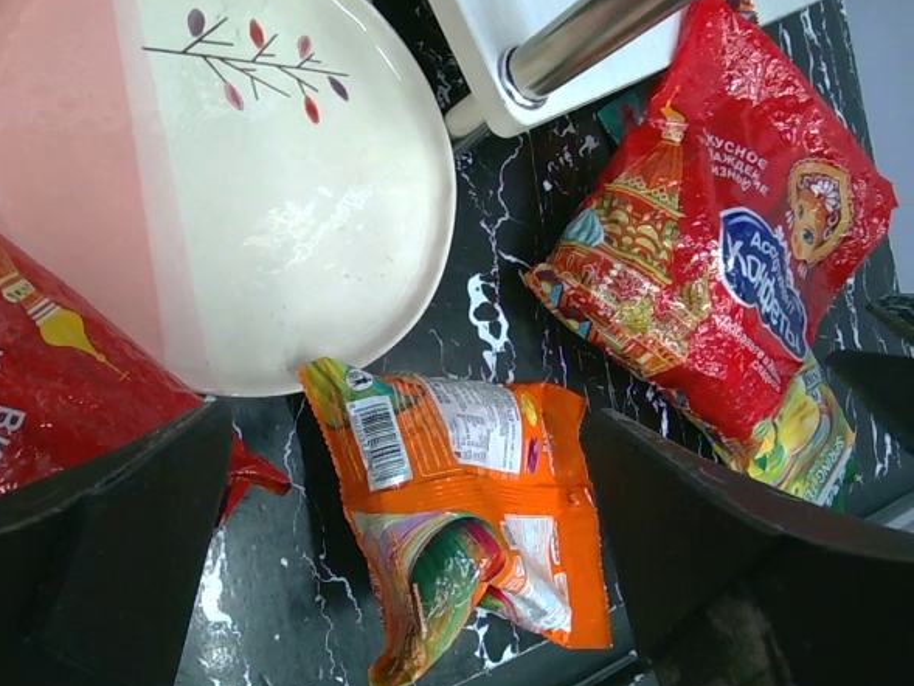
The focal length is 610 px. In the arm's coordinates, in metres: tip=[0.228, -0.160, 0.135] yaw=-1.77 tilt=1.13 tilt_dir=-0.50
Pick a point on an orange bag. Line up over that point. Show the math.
Orange bag: at (467, 497)
Spot straight below the gripper: (252, 428)
Gap right in the image ≈ 0.067 m
Gap up in the image ≈ -0.026 m
Image right, in the arm's axes = (cos(yaw), sin(yaw)) = (cos(-1.77), sin(-1.77)) = (-0.198, -0.980)
Image up, in the arm's axes = (-sin(yaw), cos(yaw)) = (0.980, -0.198)
Move = gap right * image right + gap up * image up = 0.067 * (-0.198, -0.980) + (-0.026) * (0.980, -0.198) = (-0.039, -0.061) m
Target = tip + move = (0.228, -0.160) + (-0.039, -0.061) = (0.189, -0.221) m
Distance to move = sqrt((-0.039)^2 + (-0.061)^2) = 0.072 m
Lined up to begin with (within 0.02 m)? 0.072 >= 0.02, so no
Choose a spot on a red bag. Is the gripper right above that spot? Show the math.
Red bag: at (739, 205)
Spot straight below the gripper: (252, 428)
Gap right in the image ≈ 0.255 m
Gap up in the image ≈ 0.134 m
Image right, in the arm's axes = (cos(yaw), sin(yaw)) = (cos(-1.77), sin(-1.77)) = (-0.198, -0.980)
Image up, in the arm's axes = (-sin(yaw), cos(yaw)) = (0.980, -0.198)
Move = gap right * image right + gap up * image up = 0.255 * (-0.198, -0.980) + 0.134 * (0.980, -0.198) = (0.081, -0.276) m
Target = tip + move = (0.228, -0.160) + (0.081, -0.276) = (0.309, -0.436) m
Distance to move = sqrt(0.081^2 + (-0.276)^2) = 0.288 m
Lined up (within 0.02 m)? 0.288 >= 0.02, so no
